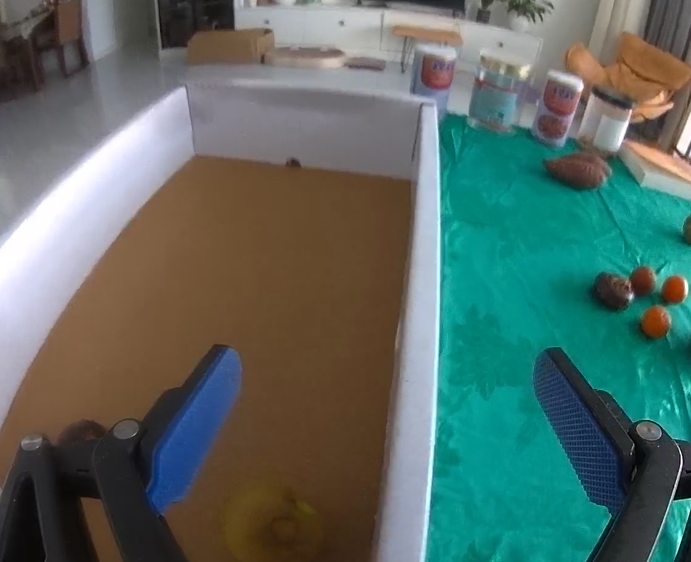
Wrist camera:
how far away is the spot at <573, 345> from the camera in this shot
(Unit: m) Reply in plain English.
The camera is separated from the spot at <573, 345> by 0.28 m.
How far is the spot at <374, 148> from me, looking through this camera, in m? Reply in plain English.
Looking through the camera, the spot at <374, 148> is about 0.42 m away.
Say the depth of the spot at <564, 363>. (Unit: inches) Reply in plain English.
The depth of the spot at <564, 363> is 4 in.
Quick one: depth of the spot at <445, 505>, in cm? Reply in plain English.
In this image, the depth of the spot at <445, 505> is roughly 20 cm.
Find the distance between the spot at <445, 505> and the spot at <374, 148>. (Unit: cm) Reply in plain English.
The distance separating the spot at <445, 505> and the spot at <374, 148> is roughly 36 cm.
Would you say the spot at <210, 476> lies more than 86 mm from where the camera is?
yes
